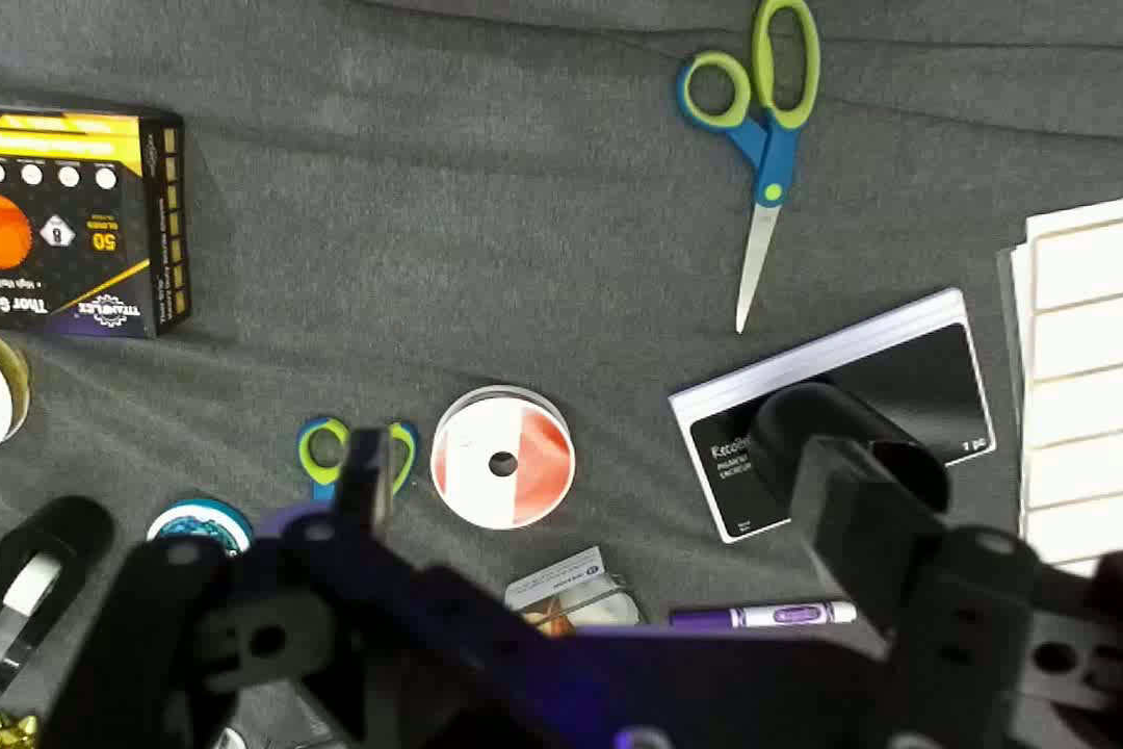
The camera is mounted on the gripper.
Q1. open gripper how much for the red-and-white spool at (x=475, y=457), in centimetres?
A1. 10.2 centimetres

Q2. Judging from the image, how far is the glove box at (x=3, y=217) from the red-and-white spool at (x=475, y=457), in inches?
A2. 12.8 inches

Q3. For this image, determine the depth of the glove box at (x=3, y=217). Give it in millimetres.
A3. 441 millimetres

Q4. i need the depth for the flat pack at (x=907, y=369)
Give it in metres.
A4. 0.503 metres

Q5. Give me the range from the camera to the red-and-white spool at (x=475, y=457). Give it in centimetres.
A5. 53.5 centimetres

